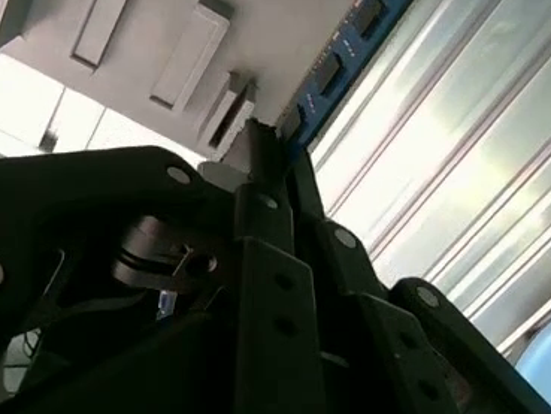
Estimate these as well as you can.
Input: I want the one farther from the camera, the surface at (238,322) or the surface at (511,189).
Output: The surface at (511,189).
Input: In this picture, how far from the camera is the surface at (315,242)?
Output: 5.2 in.
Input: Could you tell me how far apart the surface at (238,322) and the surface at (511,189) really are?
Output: 11.5 in.
